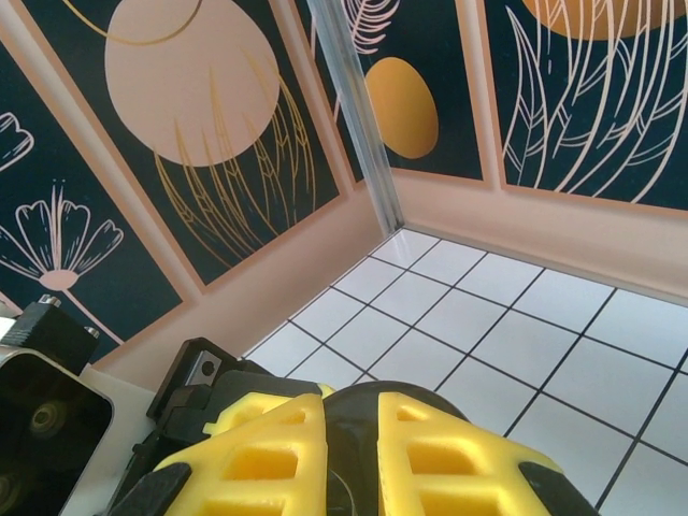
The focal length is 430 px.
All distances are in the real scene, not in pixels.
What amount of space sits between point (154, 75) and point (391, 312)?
48.7cm

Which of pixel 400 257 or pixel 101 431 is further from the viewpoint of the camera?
pixel 400 257

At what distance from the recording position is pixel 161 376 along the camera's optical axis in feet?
2.27

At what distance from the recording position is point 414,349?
1.964ft

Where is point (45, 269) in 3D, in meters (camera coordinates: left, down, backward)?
(0.396, 0.009, -0.559)

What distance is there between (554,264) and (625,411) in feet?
0.83

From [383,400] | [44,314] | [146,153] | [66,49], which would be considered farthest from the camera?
[146,153]

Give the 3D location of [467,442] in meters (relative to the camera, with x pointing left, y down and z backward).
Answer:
(-0.020, 0.030, -0.070)

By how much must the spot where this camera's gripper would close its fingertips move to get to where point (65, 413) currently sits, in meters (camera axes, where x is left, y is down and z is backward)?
(0.077, 0.006, -0.020)

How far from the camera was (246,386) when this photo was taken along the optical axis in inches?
5.53

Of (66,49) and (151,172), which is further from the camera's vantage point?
(151,172)

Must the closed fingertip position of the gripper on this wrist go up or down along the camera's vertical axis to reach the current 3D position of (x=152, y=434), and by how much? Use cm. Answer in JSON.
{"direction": "down", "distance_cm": 2.4}

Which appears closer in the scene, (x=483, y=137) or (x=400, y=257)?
(x=483, y=137)

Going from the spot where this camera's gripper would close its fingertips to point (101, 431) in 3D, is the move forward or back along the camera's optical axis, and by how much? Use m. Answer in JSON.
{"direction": "forward", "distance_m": 0.031}

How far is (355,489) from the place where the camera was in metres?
0.09

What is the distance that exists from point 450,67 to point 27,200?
594 mm

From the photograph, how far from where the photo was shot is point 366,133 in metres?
0.81

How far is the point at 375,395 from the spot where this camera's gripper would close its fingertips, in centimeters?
1.4

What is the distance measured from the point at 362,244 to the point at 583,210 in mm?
431

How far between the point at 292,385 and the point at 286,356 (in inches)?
21.82

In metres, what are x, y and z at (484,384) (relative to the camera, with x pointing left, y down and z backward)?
(-0.172, 0.149, -0.518)

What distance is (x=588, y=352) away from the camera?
507mm

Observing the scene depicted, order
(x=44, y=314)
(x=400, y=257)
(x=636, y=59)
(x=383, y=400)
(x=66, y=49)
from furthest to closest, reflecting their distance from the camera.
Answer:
1. (x=400, y=257)
2. (x=66, y=49)
3. (x=636, y=59)
4. (x=44, y=314)
5. (x=383, y=400)

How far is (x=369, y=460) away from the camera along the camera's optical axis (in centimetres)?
9.3

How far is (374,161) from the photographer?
0.84 meters

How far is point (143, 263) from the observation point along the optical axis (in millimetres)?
637

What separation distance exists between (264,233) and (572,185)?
48.7cm
